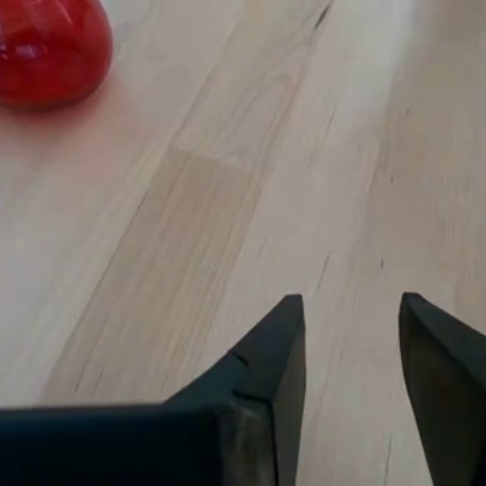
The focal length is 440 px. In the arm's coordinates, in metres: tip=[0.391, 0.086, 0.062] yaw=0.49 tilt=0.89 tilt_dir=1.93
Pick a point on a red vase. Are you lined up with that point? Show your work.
Red vase: pixel (11, 49)
Going straight down, the gripper lands at: (308, 379)
Offset right in the picture: about -0.124 m
Offset up in the picture: about 0.115 m
Picture right, in the arm's axes = (cos(yaw), sin(yaw)) = (cos(0.49), sin(0.49)) = (0.882, 0.471)
Picture up, in the arm's axes = (-sin(yaw), cos(yaw)) = (-0.471, 0.882)
Move = offset right * picture right + offset up * picture up = -0.124 * (0.882, 0.471) + 0.115 * (-0.471, 0.882) = (-0.164, 0.043) m
New position = tip + move = (0.391, 0.086) + (-0.164, 0.043) = (0.227, 0.129) m
Distance to move = sqrt((-0.164)^2 + 0.043^2) = 0.170 m
Lined up (within 0.02 m)? 0.170 >= 0.02, so no
